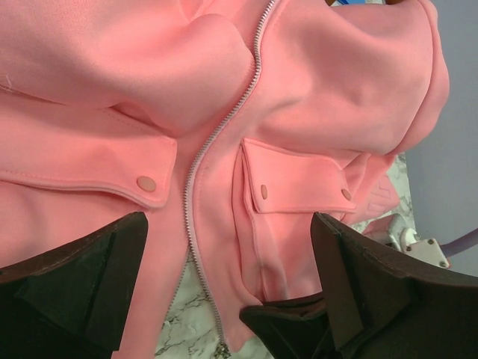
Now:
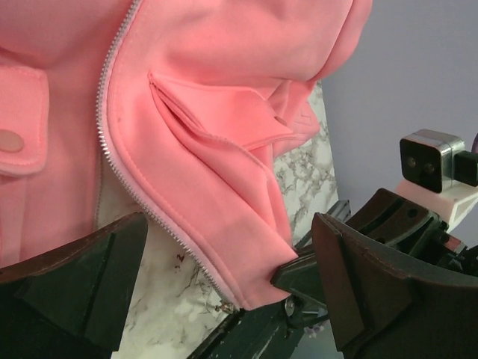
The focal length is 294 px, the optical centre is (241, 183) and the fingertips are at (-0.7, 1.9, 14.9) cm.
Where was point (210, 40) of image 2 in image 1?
[297, 119]
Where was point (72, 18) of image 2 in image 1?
[202, 107]
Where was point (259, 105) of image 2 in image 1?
[332, 173]
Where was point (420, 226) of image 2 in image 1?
out of view
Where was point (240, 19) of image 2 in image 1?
[322, 105]
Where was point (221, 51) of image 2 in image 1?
[305, 128]
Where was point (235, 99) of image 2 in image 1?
[310, 165]
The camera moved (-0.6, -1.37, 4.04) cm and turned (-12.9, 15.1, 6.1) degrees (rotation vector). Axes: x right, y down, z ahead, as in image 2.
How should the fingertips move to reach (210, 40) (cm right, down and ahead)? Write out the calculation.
Match in image 1: (297, 119)
Lens distortion: small
With the camera's turn undone = (297, 119) rotated by (12.9, -15.1, -6.1) degrees = (209, 44)
Parallax in y = 44 − 40 = 4 px, too small to triangulate
Depth ≈ 23.2 cm
Right of the camera = (x − centre x) × depth ÷ focal length = (210 − 241) × 23.2 ÷ 294 = -2.4 cm
Down from the camera = (y − centre y) × depth ÷ focal length = (40 − 183) × 23.2 ÷ 294 = -11.3 cm
From the fingertips = (right, down, depth) − fingertips = (-2.4, -11.3, 23.2) − (-0.7, 1.9, 14.9) = (-1.7, -13.2, 8.3) cm
If I closed now, would that point be between the fingertips? no
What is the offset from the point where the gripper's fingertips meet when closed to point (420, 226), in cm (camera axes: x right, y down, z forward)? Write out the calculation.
Match in image 1: out of view, so can't triangulate
Depth ≈ 20.4 cm
Right of the camera ≈ 12.6 cm
Down from the camera ≈ 3.1 cm
From the fingertips = (right, down, depth) − fingertips = (12.6, 3.1, 20.4) − (-0.7, 1.9, 14.9) = (13.3, 1.2, 5.5) cm
If I closed now, would that point be between the fingertips? no
